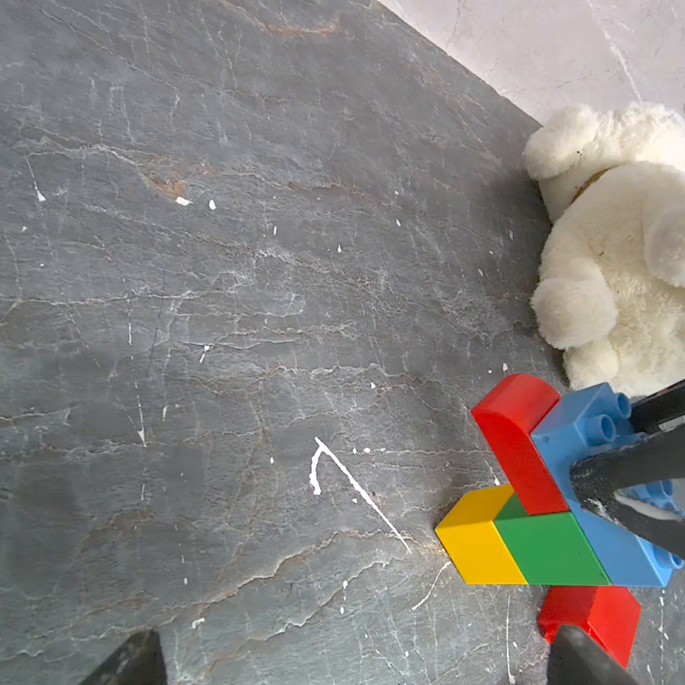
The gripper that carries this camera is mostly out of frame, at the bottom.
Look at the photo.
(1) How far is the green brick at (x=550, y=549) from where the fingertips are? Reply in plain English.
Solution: I'd put it at 0.124 m.
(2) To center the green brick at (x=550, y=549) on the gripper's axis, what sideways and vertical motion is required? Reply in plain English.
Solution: The gripper should go 0.079 m right and 0.050 m down.
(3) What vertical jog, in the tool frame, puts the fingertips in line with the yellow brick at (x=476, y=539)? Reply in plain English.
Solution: Shift 0.067 m down.
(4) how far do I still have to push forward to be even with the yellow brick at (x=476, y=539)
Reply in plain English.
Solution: 0.106 m along the approach axis.
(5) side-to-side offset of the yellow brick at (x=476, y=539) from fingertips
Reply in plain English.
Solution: I'd say 0.057 m right.
